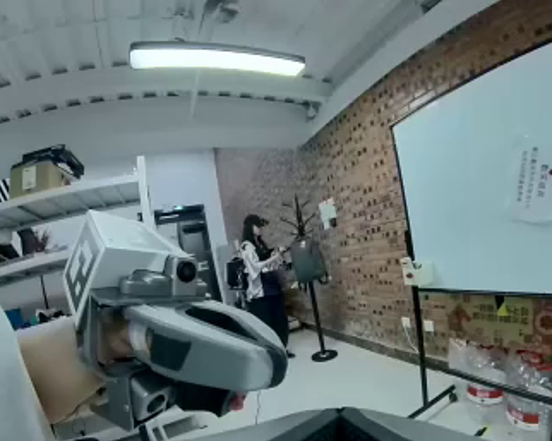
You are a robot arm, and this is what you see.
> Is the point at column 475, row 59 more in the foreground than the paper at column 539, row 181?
No.
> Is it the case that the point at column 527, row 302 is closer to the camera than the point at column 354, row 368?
Yes.
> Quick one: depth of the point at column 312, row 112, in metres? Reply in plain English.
It's 3.06 m away.
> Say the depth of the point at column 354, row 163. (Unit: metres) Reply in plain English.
Somewhere near 2.47 m.
